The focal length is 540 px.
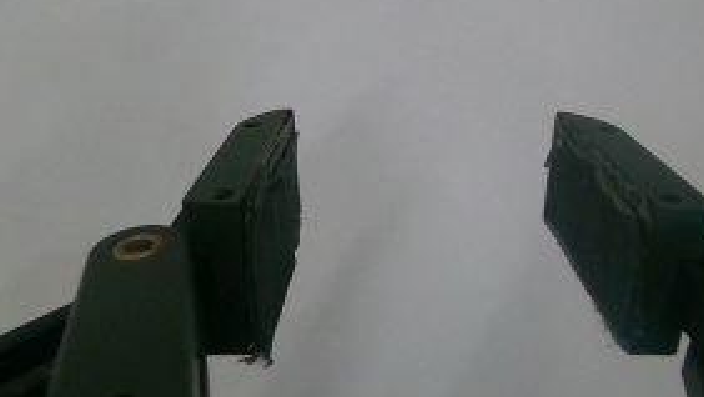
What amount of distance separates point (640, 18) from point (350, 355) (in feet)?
0.570

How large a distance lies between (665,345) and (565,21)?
0.516 ft

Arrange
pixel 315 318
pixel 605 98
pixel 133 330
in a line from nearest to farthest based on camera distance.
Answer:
1. pixel 133 330
2. pixel 315 318
3. pixel 605 98

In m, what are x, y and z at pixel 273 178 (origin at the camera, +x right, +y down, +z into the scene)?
(-0.013, -0.003, 0.091)

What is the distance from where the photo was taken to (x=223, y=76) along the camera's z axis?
0.598ft

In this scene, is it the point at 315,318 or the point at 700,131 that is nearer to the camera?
the point at 315,318

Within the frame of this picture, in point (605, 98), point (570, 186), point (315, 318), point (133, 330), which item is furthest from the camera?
point (605, 98)

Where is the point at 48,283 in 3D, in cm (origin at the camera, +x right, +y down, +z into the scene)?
(-8.5, 2.4, 16.0)

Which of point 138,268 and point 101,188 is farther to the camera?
point 101,188

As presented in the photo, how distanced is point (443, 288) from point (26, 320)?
11.9 centimetres

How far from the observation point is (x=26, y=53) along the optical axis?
0.582 feet

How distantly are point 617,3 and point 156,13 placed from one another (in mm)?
178

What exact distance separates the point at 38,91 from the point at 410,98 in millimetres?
119

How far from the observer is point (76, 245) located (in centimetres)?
16.4

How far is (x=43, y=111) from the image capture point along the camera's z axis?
17.3cm

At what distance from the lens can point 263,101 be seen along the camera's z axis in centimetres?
18.1

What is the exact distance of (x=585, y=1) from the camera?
208 millimetres

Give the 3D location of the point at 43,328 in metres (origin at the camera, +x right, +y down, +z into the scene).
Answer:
(-0.041, 0.017, 0.077)

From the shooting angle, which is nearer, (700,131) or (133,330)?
(133,330)

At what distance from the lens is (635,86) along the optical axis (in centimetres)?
19.9

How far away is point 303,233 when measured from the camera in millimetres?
171

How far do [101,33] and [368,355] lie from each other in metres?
0.135

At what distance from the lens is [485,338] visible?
0.168 m
